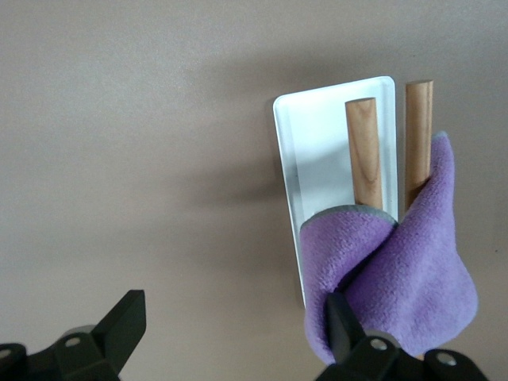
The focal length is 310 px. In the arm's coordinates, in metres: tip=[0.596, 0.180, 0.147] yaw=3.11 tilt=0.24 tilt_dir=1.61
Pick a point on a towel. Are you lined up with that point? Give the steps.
Towel: at (405, 281)
Going straight down, the gripper lands at: (243, 208)
Gap right in the image ≈ 0.086 m
Gap up in the image ≈ 0.019 m (as if seen from straight overhead; perspective puts the point's pixel below the landing spot)
Image right, in the arm's axes = (cos(yaw), sin(yaw)) = (cos(3.11), sin(3.11)) = (-1.000, 0.032)
Image up, in the arm's axes = (-sin(yaw), cos(yaw)) = (-0.032, -1.000)
Move = gap right * image right + gap up * image up = 0.086 * (-1.000, 0.032) + 0.019 * (-0.032, -1.000) = (-0.087, -0.016) m
New position = tip + move = (0.596, 0.180) + (-0.087, -0.016) = (0.509, 0.164) m
Distance to move = sqrt((-0.087)^2 + (-0.016)^2) = 0.088 m
Lined up (within 0.02 m)? 0.088 >= 0.02, so no
